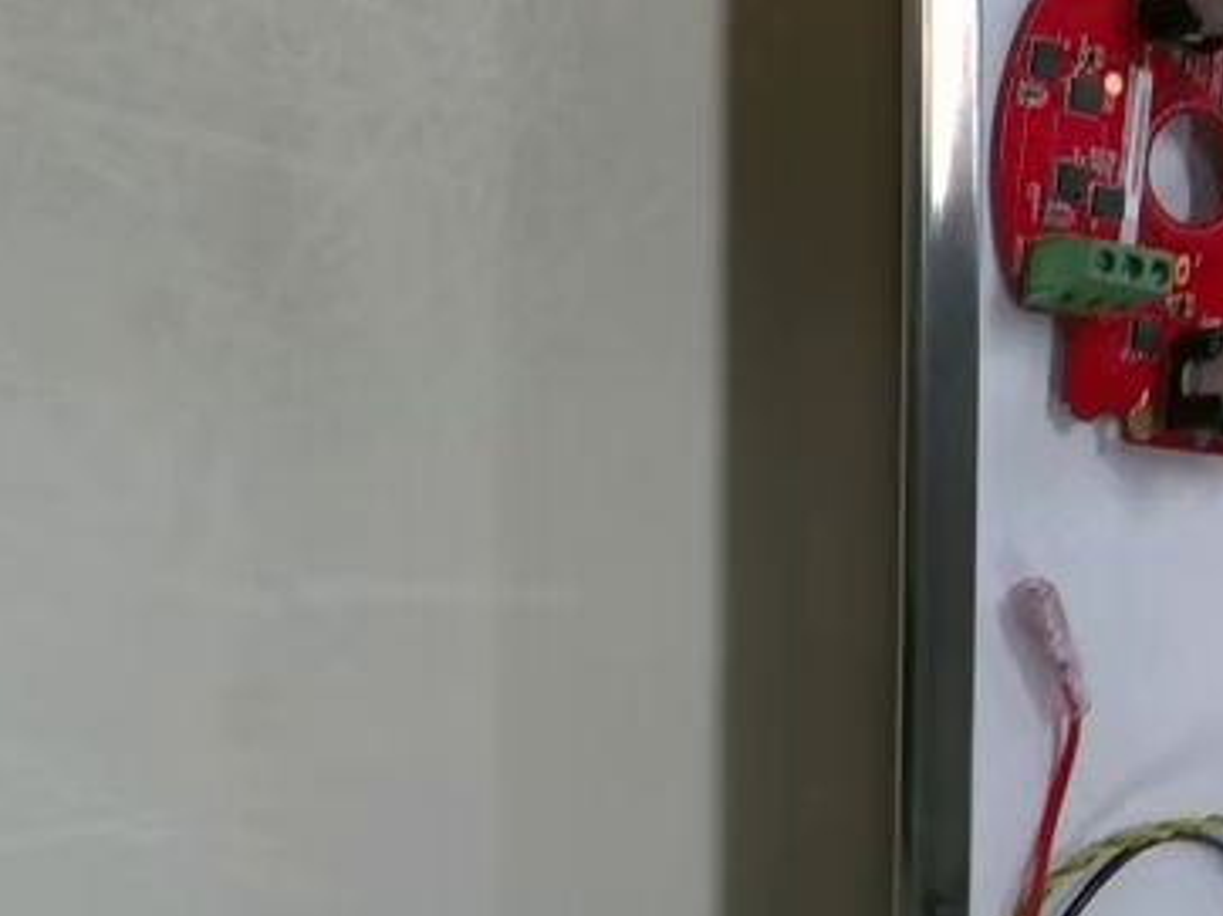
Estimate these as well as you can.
Prompt: open gripper how much for the green connector at (x=1052, y=272)? Tell me briefly.
Response: The span of the green connector at (x=1052, y=272) from edge to edge is 1.1cm.

Prompt: Let me know the depth of the red circuit board at (x=1079, y=92). Tell me briefly.
Response: From the viewpoint of this photo, the red circuit board at (x=1079, y=92) is 20.8cm away.

Prompt: How much is the distance from the green connector at (x=1052, y=272) to the red circuit board at (x=1079, y=92)? Tell me briefly.
Response: From the green connector at (x=1052, y=272) to the red circuit board at (x=1079, y=92) it is 2.9cm.

